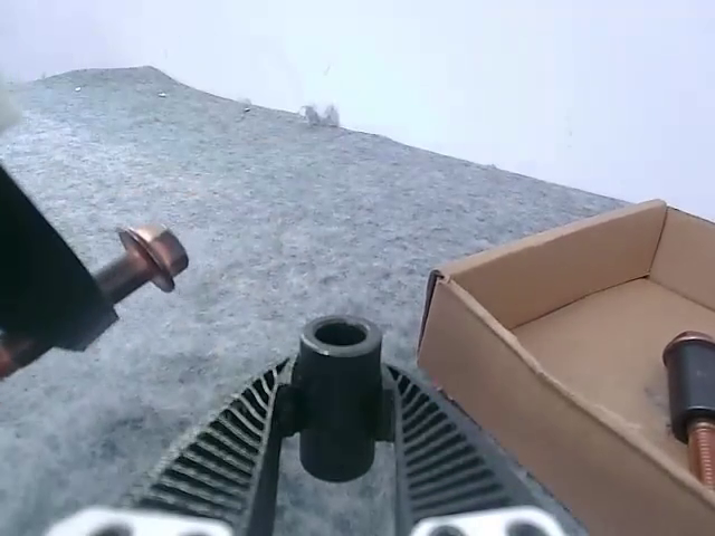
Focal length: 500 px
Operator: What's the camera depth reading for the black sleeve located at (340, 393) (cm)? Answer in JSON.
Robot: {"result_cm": 10.4}
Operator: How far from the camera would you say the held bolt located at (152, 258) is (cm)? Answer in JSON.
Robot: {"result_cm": 12.4}
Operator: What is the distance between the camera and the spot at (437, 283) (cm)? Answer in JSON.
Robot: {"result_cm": 16.2}
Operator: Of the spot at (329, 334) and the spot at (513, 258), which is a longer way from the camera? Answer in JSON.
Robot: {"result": "spot at (513, 258)"}
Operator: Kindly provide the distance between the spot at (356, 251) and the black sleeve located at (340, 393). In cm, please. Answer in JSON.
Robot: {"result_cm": 16.6}
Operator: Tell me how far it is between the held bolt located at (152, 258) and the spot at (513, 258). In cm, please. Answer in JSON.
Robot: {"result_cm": 12.1}
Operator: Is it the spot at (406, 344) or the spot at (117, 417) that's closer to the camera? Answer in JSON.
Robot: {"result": "spot at (117, 417)"}
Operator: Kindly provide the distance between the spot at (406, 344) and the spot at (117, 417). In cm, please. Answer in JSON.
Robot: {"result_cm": 10.4}
